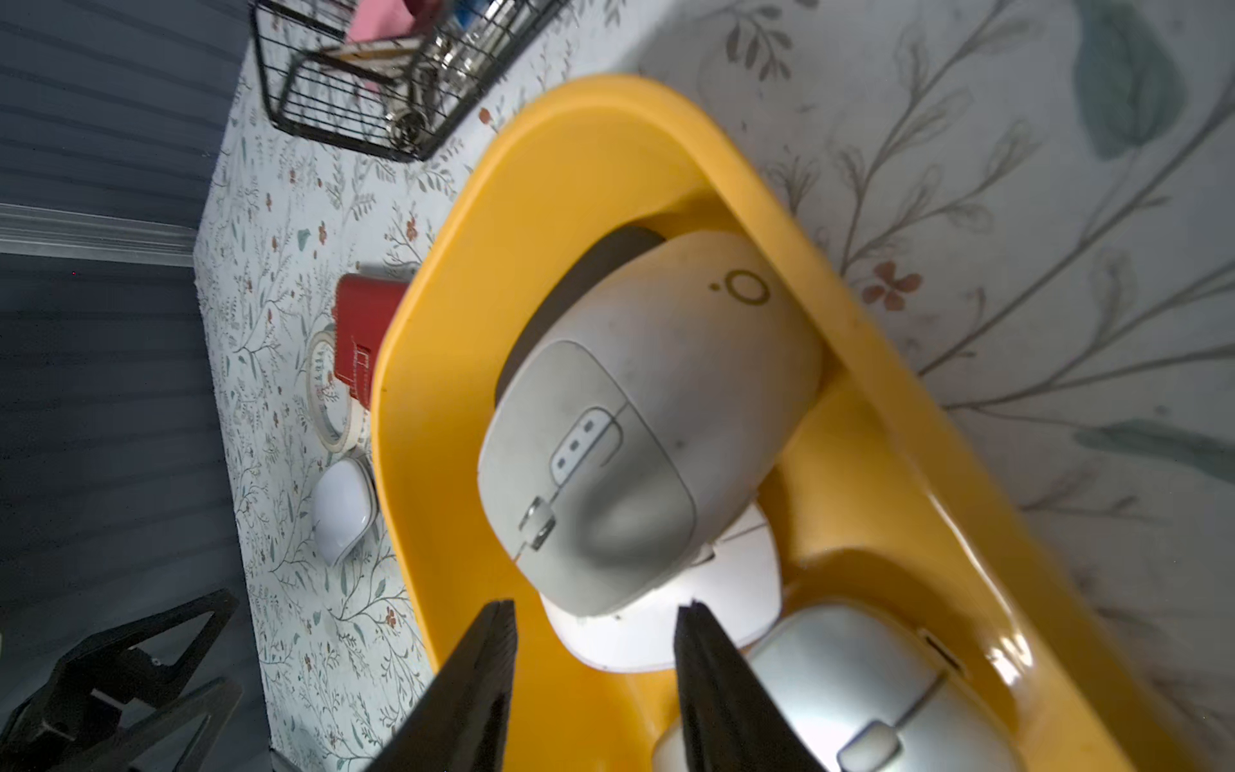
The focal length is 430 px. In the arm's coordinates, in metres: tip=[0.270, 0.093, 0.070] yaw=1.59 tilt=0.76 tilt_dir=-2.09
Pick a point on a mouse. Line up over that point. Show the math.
Mouse: pixel (881, 709)
Going straight down, the gripper lands at: (628, 601)
Error right in the picture ≈ 0.049 m
Error up in the picture ≈ -0.020 m
Picture right, in the arm's axes = (cos(yaw), sin(yaw)) = (cos(1.59), sin(1.59)) = (-0.019, 1.000)
Picture up, in the arm's axes = (-sin(yaw), cos(yaw)) = (-1.000, -0.019)
Move = error right * picture right + error up * picture up = 0.049 * (-0.019, 1.000) + (-0.020) * (-1.000, -0.019) = (0.019, 0.049) m
New position = tip + move = (0.270, 0.093) + (0.019, 0.049) = (0.289, 0.142) m
Distance to move = sqrt(0.019^2 + 0.049^2) = 0.053 m
Lined up before the move (within 0.02 m)? 0.053 >= 0.02, so no
